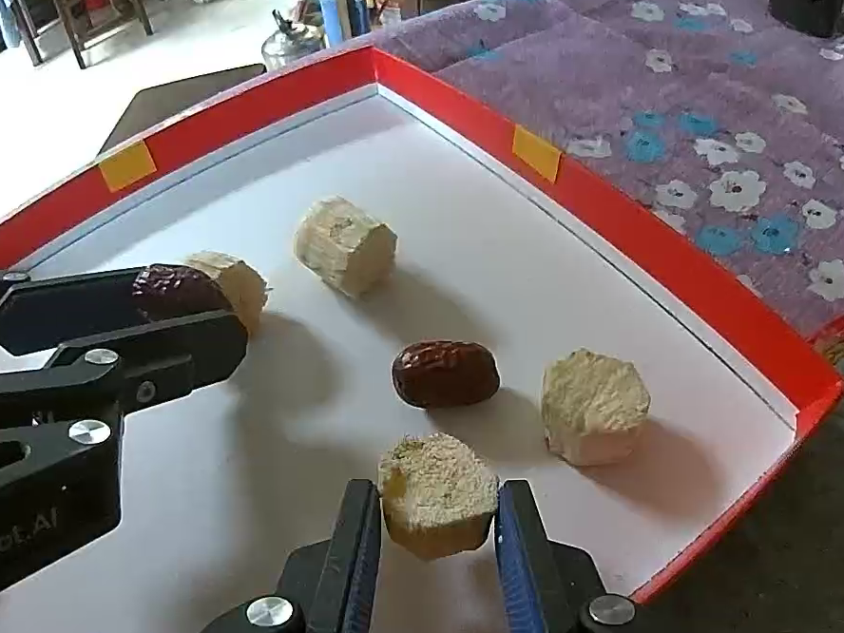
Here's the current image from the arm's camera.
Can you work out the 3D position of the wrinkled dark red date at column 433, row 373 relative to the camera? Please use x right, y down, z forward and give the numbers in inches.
(0.1, 0.2, 6.0)
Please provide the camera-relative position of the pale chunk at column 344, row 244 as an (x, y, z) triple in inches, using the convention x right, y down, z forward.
(-1.0, -1.3, 6.8)
